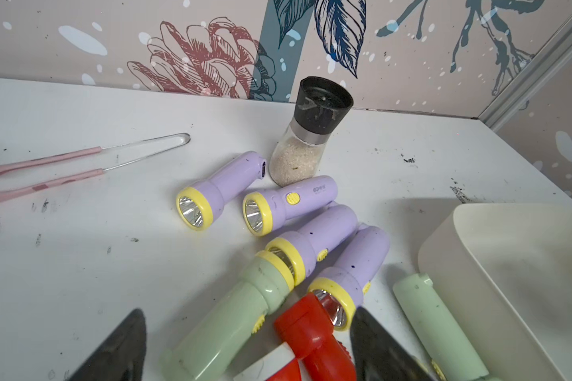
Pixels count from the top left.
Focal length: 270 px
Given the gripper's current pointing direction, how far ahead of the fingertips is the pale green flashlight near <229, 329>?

7 centimeters

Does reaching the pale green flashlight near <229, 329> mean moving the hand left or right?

left

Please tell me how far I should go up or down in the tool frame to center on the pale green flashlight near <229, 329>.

down: 11 centimeters

